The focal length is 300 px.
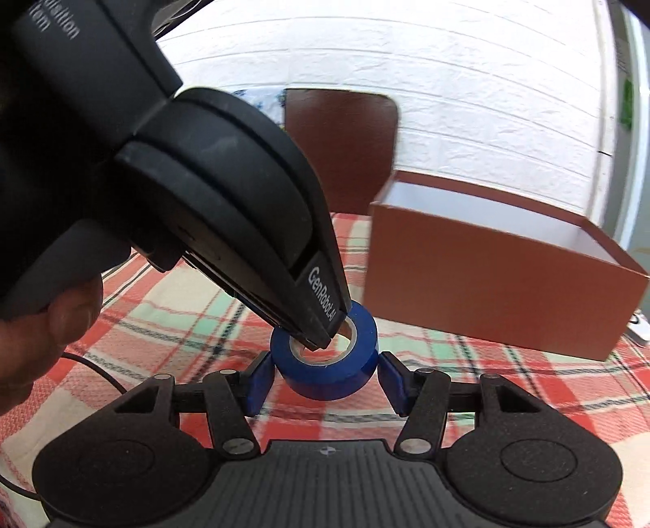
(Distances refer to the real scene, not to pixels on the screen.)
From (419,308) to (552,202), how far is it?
1.692 ft

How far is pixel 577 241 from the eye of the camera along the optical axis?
0.958ft

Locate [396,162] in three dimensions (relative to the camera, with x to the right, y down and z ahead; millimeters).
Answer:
(133, -240, 548)

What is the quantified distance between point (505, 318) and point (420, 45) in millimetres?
531

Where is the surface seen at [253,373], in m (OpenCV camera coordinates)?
(-0.028, 0.032, 0.105)

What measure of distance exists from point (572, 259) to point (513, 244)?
0.059 metres

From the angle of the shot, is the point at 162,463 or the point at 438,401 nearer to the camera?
the point at 162,463

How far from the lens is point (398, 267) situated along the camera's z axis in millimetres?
256

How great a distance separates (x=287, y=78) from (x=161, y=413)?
62.4 cm

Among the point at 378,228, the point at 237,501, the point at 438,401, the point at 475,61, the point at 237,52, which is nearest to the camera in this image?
the point at 237,501

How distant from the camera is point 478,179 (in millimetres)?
531

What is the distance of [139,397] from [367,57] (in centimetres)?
62.7

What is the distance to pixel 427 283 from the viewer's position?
254mm

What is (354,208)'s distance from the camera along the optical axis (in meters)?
0.575

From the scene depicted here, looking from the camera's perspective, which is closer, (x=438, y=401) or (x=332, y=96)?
(x=438, y=401)

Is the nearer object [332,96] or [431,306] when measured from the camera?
[431,306]

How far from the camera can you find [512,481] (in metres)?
0.040

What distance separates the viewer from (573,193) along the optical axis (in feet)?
1.602

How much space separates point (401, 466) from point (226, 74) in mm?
706

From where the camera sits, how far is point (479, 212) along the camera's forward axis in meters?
0.354

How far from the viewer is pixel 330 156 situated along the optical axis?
541mm

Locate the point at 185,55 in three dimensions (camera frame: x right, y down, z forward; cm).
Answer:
(-33.5, -53.5, 49.0)

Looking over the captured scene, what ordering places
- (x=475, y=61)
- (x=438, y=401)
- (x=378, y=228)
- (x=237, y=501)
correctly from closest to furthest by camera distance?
(x=237, y=501) < (x=438, y=401) < (x=378, y=228) < (x=475, y=61)
